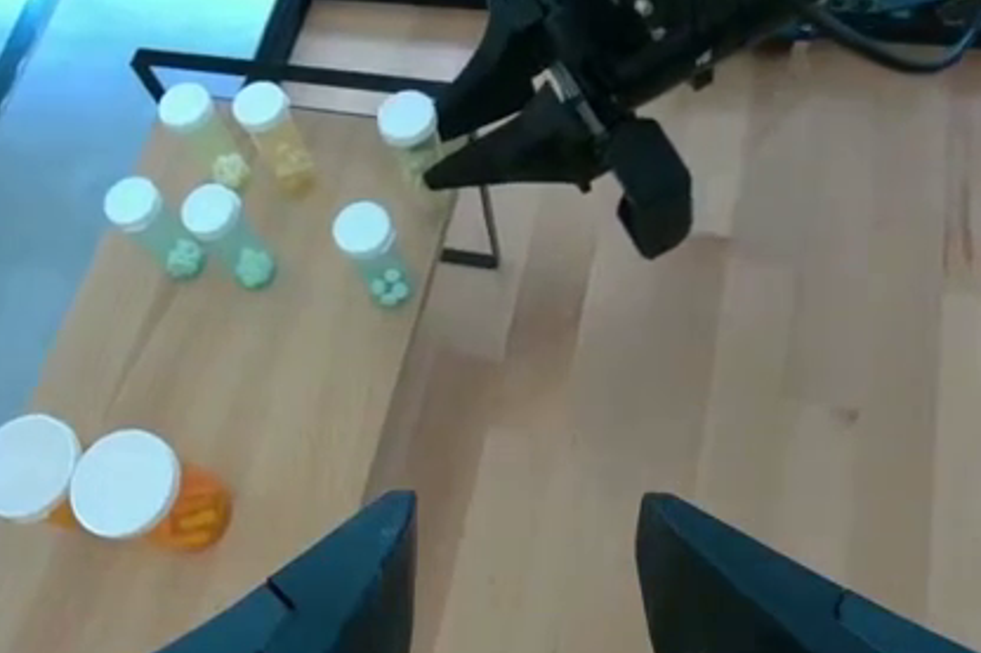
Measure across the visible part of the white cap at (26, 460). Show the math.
Physical span ≈ 4.4 cm
Opposite edges: (8, 516), (42, 415)
Span in the image = sqrt((42 - 8)^2 + (516 - 415)^2) = 107 px
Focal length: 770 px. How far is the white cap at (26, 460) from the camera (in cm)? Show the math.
Distance = focal length * physical span / span in the image = 770 * 4.4 / 107 = 31.7 cm
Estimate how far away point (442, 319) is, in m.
0.558
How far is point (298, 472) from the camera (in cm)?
37.5
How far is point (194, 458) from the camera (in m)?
0.384
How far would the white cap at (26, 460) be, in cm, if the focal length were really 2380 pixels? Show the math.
Distance = focal length * physical span / span in the image = 2380 * 4.4 / 107 = 97.9 cm
